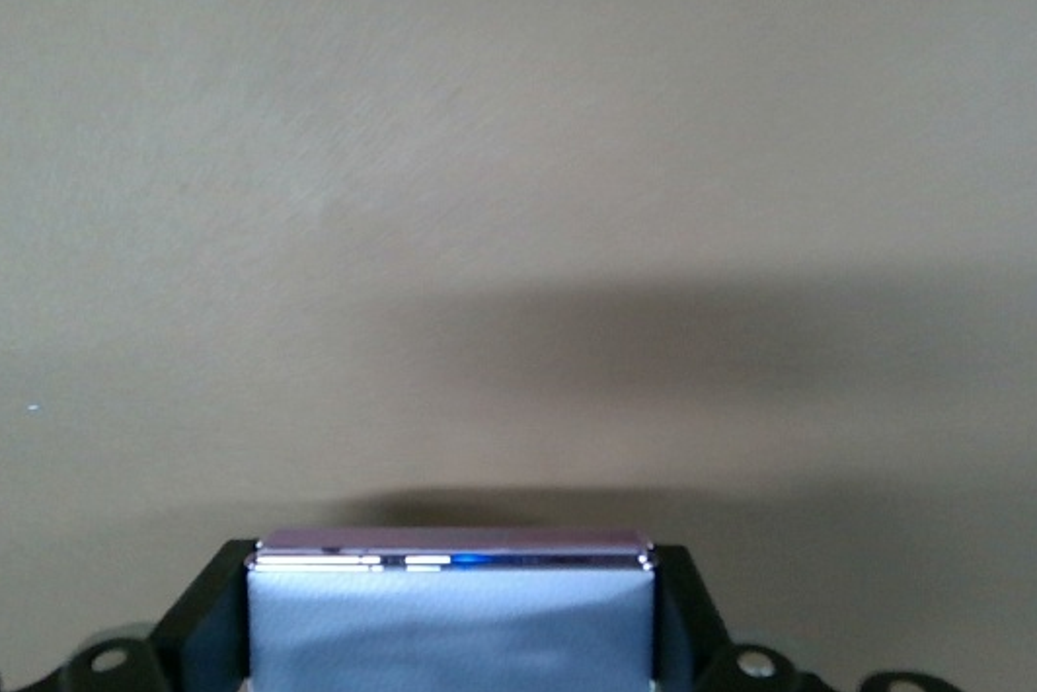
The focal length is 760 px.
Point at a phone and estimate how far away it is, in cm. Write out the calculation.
Position in the image: (406, 644)
Endpoints: (250, 645), (652, 645)
Size in the image = 652 - 250 = 402 px
Physical size ≈ 7.4 cm
Depth = focal length · physical size / size in the image = 760 · 7.4 / 402 = 14.0 cm
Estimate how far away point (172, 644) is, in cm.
11.6
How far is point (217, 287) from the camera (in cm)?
18.8
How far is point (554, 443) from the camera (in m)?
0.188
